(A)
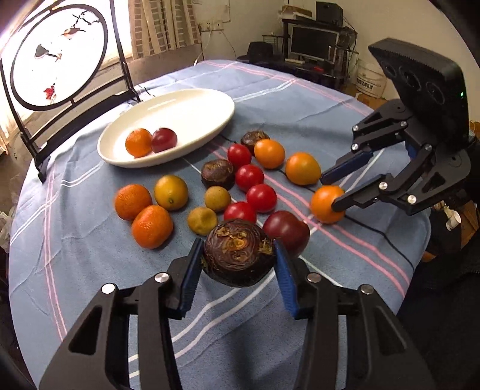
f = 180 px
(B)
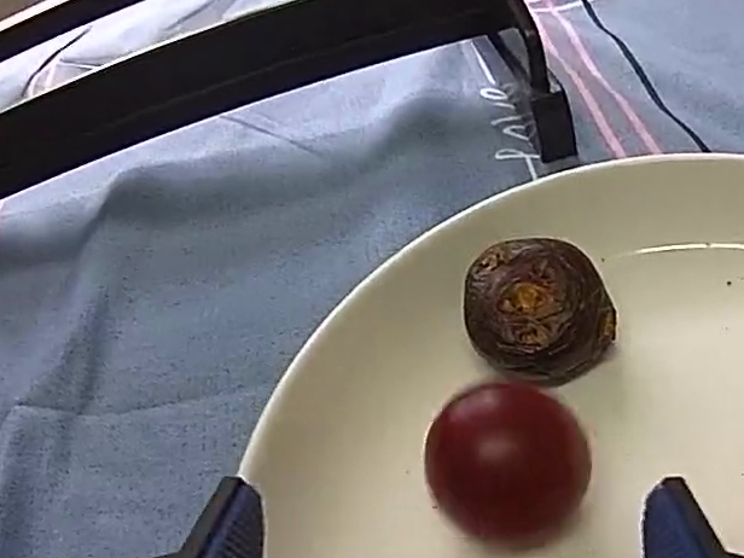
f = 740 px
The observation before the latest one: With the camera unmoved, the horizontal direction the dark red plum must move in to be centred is right.
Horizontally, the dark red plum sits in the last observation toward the right.
